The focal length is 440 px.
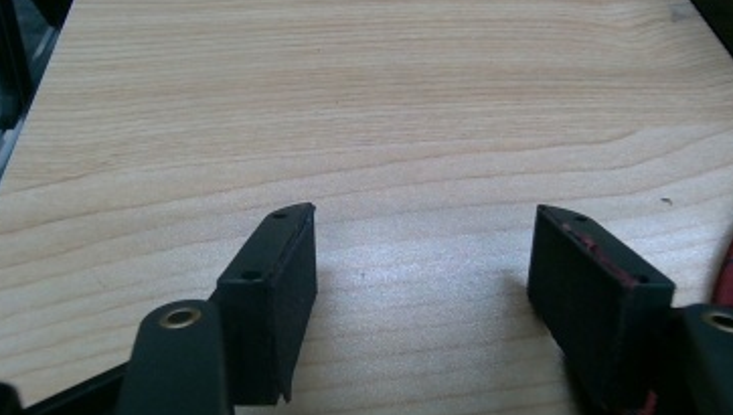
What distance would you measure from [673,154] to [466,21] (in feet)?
0.273

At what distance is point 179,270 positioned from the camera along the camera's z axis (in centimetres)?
11.3

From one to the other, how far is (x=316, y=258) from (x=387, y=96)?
60mm

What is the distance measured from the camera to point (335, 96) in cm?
14.3

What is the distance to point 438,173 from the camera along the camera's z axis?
0.126m

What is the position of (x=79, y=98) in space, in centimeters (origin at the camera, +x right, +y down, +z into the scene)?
(-9.2, -3.5, 14.5)

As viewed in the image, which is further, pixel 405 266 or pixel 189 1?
pixel 189 1

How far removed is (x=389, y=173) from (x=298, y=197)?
0.027 meters

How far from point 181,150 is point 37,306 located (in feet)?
0.176

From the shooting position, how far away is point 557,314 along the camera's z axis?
82 mm

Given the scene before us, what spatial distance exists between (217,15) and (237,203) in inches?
3.32

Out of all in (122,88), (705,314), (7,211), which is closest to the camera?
(705,314)

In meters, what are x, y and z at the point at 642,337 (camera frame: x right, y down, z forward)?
(0.042, 0.020, 0.065)

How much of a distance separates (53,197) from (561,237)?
0.432 ft

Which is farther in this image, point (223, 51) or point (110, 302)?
point (223, 51)

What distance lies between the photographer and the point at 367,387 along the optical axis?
0.097m

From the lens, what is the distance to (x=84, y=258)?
115mm

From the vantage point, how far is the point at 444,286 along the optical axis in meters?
0.109

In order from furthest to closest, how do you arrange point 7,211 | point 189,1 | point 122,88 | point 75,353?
point 189,1 → point 122,88 → point 7,211 → point 75,353

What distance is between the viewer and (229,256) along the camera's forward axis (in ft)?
0.377

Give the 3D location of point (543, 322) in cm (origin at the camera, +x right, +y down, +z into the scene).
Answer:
(4.3, 2.8, 10.3)

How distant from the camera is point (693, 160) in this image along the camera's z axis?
0.413ft

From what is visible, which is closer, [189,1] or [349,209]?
[349,209]
